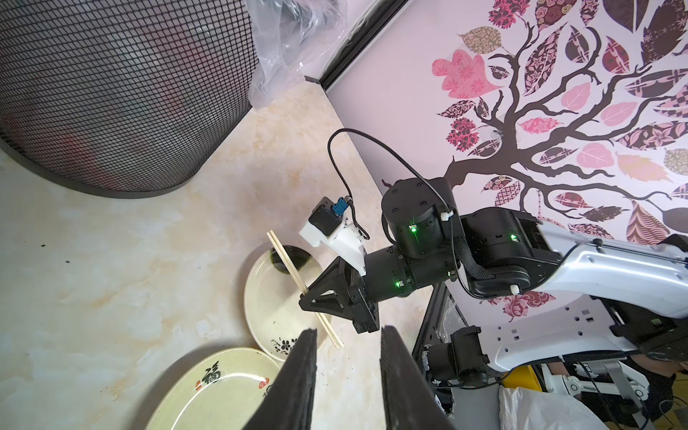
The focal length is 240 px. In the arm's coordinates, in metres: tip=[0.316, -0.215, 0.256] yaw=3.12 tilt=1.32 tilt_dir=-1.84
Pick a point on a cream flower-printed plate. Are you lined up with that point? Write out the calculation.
Cream flower-printed plate: at (216, 396)
Going straight down, the gripper lands at: (170, 399)
Gap right in the picture ~ 0.045 m
Gap up in the picture ~ 0.007 m
Picture right, in the arm's axes = (cos(yaw), sin(yaw)) = (cos(3.12), sin(3.12)) = (-1.000, 0.022)
Picture up, in the arm's axes = (-sin(yaw), cos(yaw)) = (-0.022, -1.000)
Move = gap right * picture right + gap up * picture up = 0.045 * (-1.000, 0.022) + 0.007 * (-0.022, -1.000) = (-0.045, -0.006) m
New position = tip + move = (0.316, -0.215) + (-0.045, -0.006) = (0.271, -0.221) m
Distance to move = sqrt((-0.045)**2 + (-0.006)**2) = 0.045 m
Lined up (within 0.02 m)? 0.045 >= 0.02, so no
